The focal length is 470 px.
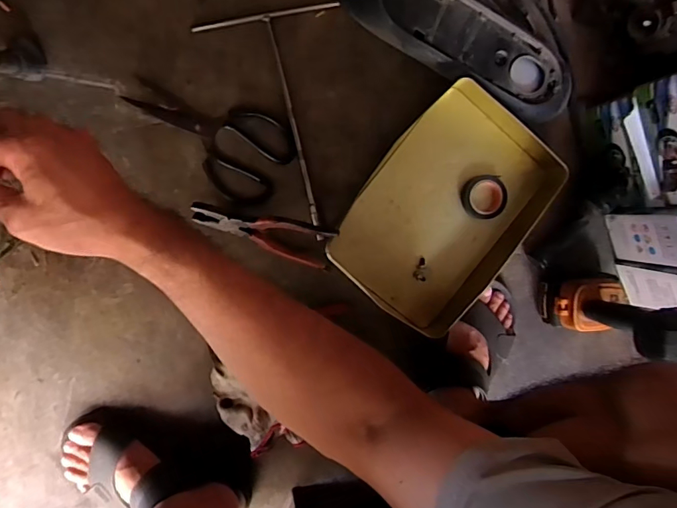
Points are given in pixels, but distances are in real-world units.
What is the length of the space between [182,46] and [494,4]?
427 millimetres

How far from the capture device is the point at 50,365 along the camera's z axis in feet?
2.10

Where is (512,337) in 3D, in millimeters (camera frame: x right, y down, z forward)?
(261, 126, 685)

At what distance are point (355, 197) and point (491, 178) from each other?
0.20m

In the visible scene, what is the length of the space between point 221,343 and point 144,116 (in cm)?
39.7

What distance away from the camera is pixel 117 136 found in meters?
0.62

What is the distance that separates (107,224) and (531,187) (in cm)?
56.2

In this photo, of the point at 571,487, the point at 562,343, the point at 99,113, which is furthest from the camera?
the point at 562,343

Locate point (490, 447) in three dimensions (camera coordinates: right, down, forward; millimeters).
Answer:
(96, 122, 290)

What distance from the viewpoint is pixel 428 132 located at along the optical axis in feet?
2.12

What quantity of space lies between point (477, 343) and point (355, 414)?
343mm

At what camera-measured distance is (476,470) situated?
10.80 inches

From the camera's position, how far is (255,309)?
343 millimetres

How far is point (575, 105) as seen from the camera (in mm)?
682

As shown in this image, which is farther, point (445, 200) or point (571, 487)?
point (445, 200)

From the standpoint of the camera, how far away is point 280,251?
645 mm

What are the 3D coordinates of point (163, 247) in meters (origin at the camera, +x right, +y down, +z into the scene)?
(-0.121, -0.004, 0.329)

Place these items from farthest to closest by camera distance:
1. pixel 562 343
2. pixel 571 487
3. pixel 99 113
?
pixel 562 343, pixel 99 113, pixel 571 487

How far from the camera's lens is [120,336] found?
2.109 feet

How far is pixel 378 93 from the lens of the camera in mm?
641

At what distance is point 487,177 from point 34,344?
656 mm
